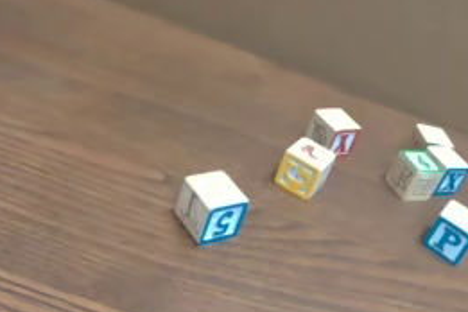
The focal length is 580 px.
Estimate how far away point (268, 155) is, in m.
0.464
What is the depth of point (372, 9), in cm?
59.7
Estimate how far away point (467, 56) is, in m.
0.607
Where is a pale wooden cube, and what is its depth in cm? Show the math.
Position in the image: (212, 207)
Edge pixels: (189, 176), (234, 236)
Size in pixels = √((234 - 189)² + (236 - 176)²) = 75 px
True size ≈ 4.7 cm
Distance = focal length · true size / size in pixels = 580 · 4.7 / 75 = 36.3 cm
